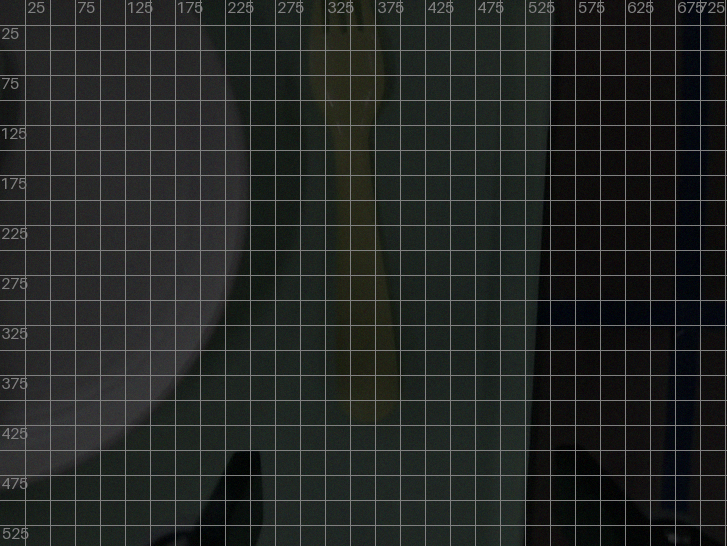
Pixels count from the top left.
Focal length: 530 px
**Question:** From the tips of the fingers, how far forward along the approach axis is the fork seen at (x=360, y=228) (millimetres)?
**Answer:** 38 millimeters

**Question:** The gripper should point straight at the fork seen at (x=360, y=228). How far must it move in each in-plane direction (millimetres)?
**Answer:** left: 14 millimeters and up: 71 millimeters

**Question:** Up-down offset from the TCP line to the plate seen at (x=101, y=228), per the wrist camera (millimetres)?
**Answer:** up: 71 millimeters

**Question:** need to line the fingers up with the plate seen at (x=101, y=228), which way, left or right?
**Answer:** left

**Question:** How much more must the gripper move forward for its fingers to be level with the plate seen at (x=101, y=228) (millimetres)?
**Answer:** 40 millimeters

